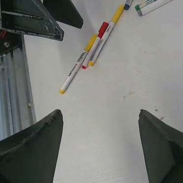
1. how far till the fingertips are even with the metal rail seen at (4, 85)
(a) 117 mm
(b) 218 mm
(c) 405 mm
b
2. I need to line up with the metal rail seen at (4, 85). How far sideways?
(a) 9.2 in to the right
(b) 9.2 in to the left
b
